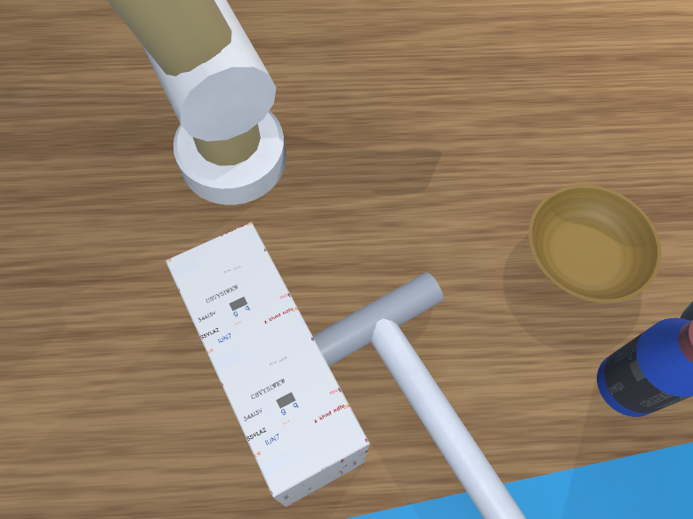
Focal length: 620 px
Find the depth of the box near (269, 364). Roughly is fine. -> 38 centimeters
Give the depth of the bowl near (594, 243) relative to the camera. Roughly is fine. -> 53 centimeters
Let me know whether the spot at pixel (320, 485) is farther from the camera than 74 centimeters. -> no
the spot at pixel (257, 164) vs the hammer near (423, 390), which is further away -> the spot at pixel (257, 164)
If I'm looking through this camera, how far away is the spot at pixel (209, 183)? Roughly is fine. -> 51 centimeters
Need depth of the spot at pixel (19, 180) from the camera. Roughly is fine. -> 55 centimeters
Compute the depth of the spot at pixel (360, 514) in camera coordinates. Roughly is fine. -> 44 centimeters
